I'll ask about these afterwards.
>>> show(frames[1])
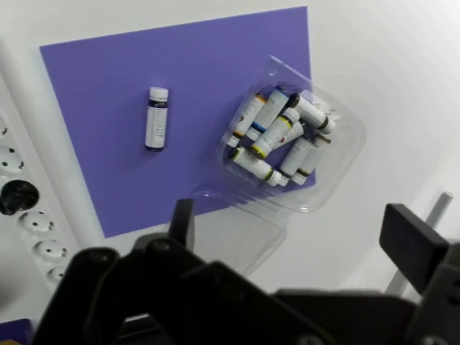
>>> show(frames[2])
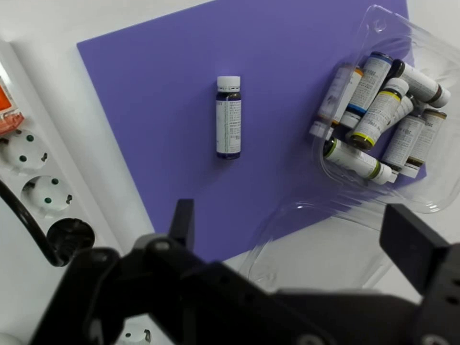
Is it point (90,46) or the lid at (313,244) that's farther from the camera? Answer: the lid at (313,244)
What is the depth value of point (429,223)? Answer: 46.6 cm
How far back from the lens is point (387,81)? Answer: 36.9 cm
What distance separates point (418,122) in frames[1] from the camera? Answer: 57.2 cm
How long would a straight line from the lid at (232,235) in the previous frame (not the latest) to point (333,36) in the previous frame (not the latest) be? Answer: 32.0 cm
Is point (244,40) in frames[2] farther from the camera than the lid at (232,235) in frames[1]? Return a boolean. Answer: false
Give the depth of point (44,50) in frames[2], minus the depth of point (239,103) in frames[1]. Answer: -17.5 cm
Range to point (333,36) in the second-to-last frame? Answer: 47.6 cm
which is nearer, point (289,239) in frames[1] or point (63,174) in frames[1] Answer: point (63,174) in frames[1]
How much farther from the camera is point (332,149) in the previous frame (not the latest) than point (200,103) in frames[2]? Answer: 19.9 cm
